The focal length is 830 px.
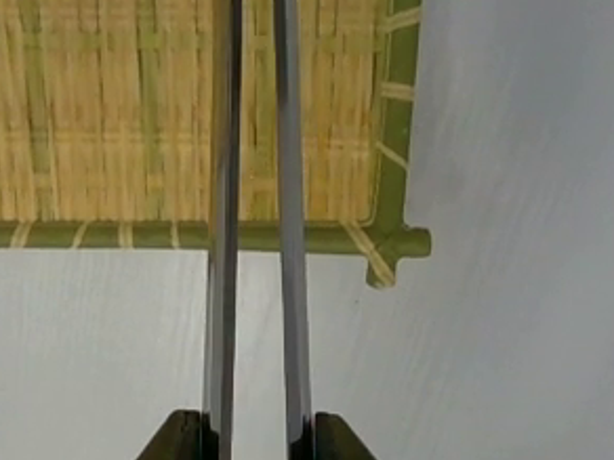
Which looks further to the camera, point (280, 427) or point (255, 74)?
point (280, 427)

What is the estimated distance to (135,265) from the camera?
0.888ft

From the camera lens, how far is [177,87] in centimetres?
25.0

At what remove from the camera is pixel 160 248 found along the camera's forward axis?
259mm

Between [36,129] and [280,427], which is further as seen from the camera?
[280,427]

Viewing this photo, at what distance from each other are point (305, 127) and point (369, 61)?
0.085 ft

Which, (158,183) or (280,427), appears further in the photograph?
(280,427)

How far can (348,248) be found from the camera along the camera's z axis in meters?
0.251

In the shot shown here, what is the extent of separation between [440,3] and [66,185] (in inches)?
4.93

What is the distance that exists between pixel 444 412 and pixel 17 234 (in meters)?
0.160

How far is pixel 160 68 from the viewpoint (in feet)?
0.814

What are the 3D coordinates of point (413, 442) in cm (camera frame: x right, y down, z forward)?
(3.9, 7.8, 29.9)

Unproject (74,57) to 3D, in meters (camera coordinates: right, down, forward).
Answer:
(-0.069, -0.050, 0.246)

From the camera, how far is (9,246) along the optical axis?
0.840 ft

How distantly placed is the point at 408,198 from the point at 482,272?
0.037m

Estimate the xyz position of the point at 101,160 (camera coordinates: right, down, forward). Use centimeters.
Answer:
(-6.3, -2.1, 25.4)

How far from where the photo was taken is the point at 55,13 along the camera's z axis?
9.54 inches

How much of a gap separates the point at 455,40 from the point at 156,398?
15.4cm

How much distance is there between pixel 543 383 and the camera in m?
0.294

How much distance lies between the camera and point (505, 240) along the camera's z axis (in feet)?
0.908

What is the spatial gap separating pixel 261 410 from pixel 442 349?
0.068 metres
